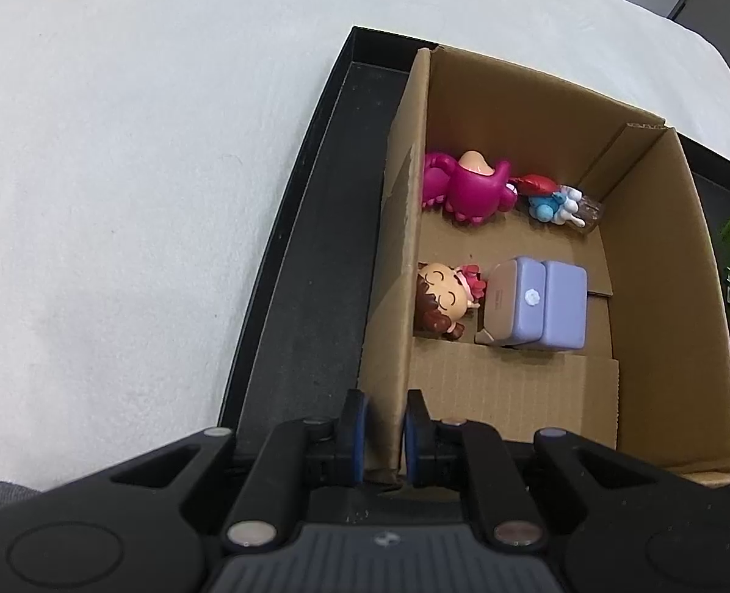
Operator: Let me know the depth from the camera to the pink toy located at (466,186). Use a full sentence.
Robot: In this image, the depth of the pink toy located at (466,186) is roughly 23.8 centimetres.
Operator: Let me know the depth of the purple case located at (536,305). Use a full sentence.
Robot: In this image, the depth of the purple case located at (536,305) is roughly 20.3 centimetres.
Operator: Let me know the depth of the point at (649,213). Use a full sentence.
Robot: In this image, the depth of the point at (649,213) is roughly 22.3 centimetres.
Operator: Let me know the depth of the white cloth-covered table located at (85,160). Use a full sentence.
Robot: In this image, the depth of the white cloth-covered table located at (85,160) is roughly 26.0 centimetres.
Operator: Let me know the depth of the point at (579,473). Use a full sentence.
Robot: In this image, the depth of the point at (579,473) is roughly 7.0 centimetres.
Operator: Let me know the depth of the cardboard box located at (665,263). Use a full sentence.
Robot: In this image, the depth of the cardboard box located at (665,263) is roughly 20.8 centimetres.
